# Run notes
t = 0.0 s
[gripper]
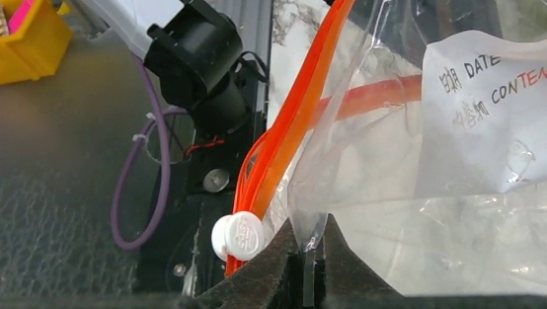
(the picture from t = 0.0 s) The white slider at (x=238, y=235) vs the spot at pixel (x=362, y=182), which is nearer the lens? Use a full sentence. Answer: Between the white slider at (x=238, y=235) and the spot at pixel (x=362, y=182), the one closer to the camera is the white slider at (x=238, y=235).
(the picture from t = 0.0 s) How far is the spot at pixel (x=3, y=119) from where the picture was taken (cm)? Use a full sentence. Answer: Seen from the camera, the spot at pixel (x=3, y=119) lies at a depth of 67.6 cm.
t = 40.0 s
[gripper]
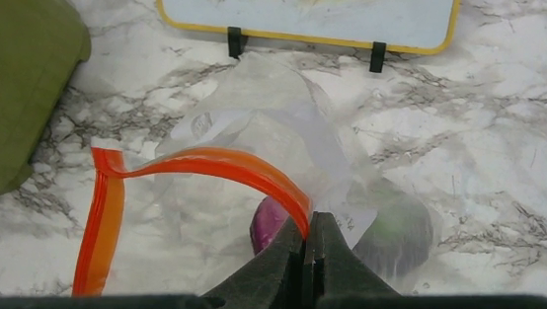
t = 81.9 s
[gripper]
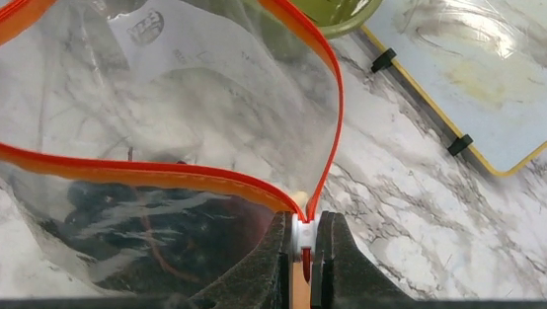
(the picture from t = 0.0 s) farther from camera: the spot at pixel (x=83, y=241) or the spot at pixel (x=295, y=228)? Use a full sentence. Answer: As for the spot at pixel (x=83, y=241) and the spot at pixel (x=295, y=228), the farther away is the spot at pixel (x=83, y=241).
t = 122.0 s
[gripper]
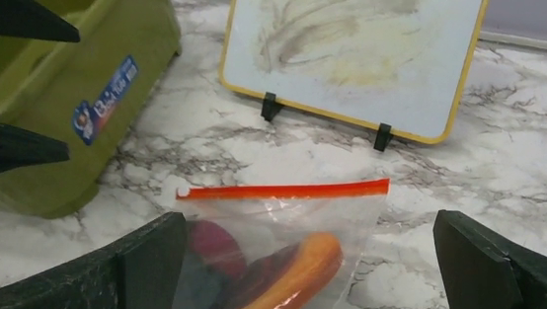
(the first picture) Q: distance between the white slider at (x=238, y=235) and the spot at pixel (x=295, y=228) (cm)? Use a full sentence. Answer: Taking depth into account, the white slider at (x=238, y=235) and the spot at pixel (x=295, y=228) are 2.1 cm apart.
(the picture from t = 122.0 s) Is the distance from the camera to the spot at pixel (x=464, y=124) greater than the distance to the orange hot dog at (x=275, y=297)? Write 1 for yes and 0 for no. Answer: 1
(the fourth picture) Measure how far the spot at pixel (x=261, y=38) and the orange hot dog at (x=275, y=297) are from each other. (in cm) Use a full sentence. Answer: The estimated distance from the orange hot dog at (x=275, y=297) to the spot at pixel (x=261, y=38) is 33.0 cm.
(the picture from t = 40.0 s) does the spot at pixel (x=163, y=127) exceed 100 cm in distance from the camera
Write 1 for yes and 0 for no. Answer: 0
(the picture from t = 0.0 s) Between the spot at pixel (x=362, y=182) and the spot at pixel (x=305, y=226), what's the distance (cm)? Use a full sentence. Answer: The distance separating the spot at pixel (x=362, y=182) and the spot at pixel (x=305, y=226) is roughly 4.9 cm.
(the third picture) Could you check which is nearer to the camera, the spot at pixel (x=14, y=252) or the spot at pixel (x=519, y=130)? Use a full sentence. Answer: Between the spot at pixel (x=14, y=252) and the spot at pixel (x=519, y=130), the one that comes first in depth is the spot at pixel (x=14, y=252).
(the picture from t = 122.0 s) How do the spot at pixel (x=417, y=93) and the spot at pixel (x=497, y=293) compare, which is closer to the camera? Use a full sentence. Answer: From the camera's viewpoint, the closer of the spot at pixel (x=417, y=93) and the spot at pixel (x=497, y=293) is the spot at pixel (x=497, y=293).
